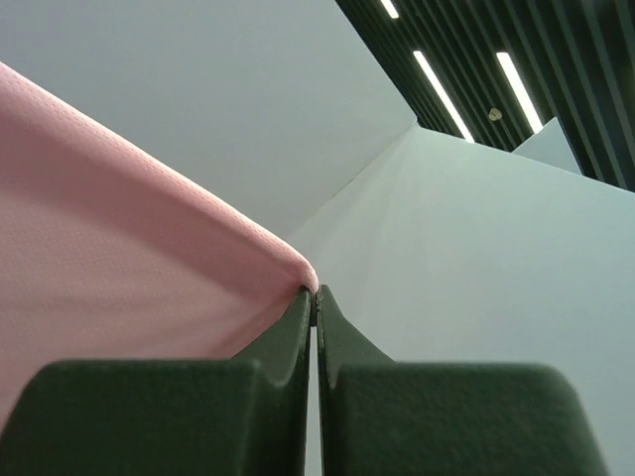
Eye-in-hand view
Input: Depth to the spot at 384,338, please. A rough figure will do.
Output: Roughly 49cm from the viewpoint.
Input: Camera distance of the spot at 22,352? A rough figure will do.
Output: 13cm from the camera.
Input: Is the spot at 466,69 more remote from the camera than the spot at 152,24?
Output: yes
Input: Looking at this photo, what's the depth of the spot at 390,289? A rough figure will do.
Output: It's 54cm away.
Input: depth from camera for the spot at 115,149
A rough figure will do.
Output: 10cm, roughly.
Input: Estimate how far from the lens the spot at 449,125 is. A rough figure will do.
Output: Looks like 356cm.
